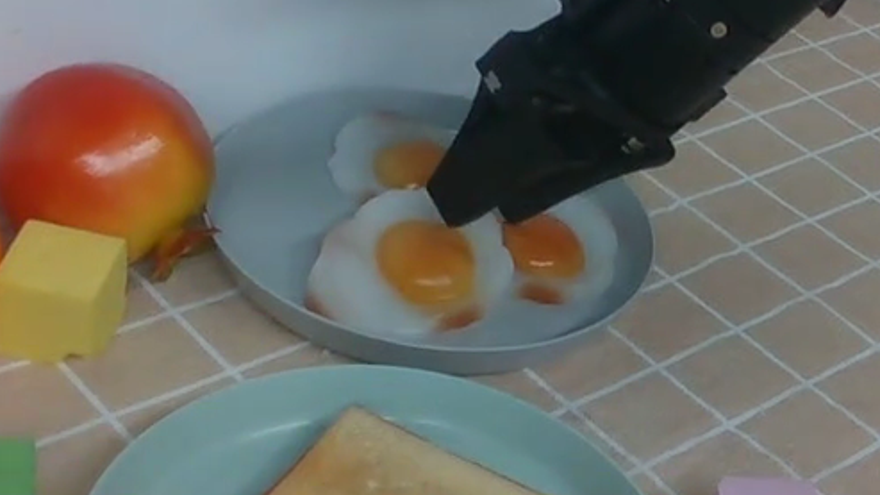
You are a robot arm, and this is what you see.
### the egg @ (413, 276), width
In reality, the egg @ (413, 276) is 7.2 cm wide.

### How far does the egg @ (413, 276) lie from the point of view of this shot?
The estimated depth of the egg @ (413, 276) from the camera is 63.2 cm.

